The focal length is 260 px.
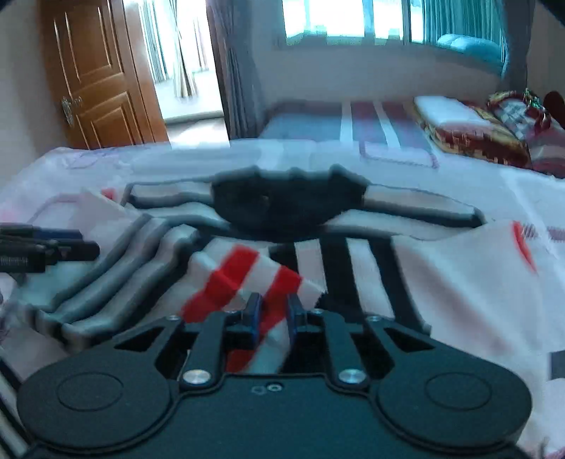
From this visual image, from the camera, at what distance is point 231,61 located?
1350 millimetres

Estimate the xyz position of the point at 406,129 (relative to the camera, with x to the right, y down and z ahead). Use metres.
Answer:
(0.644, -0.560, 1.128)

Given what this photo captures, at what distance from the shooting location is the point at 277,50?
54.20 inches

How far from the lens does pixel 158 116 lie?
6.511ft

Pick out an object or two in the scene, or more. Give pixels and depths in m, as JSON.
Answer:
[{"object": "wooden door", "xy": [95, 77], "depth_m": 1.243}, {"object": "sweater", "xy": [441, 275], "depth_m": 0.160}]

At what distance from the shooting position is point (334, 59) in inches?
53.63

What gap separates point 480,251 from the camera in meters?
0.168

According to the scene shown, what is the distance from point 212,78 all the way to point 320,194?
3431 millimetres

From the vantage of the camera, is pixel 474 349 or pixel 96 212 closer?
pixel 474 349

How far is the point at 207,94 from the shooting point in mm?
2998

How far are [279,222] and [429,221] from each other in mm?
132

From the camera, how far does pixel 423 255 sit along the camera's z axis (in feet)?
0.573

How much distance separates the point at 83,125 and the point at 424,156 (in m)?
1.918

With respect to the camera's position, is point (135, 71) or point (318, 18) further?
point (135, 71)

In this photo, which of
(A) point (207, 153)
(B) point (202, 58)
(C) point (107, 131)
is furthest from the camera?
(B) point (202, 58)

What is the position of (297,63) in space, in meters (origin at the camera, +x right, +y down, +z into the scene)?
(0.127, -1.137, 1.421)

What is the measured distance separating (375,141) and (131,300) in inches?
43.21

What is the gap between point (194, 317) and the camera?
16.0cm
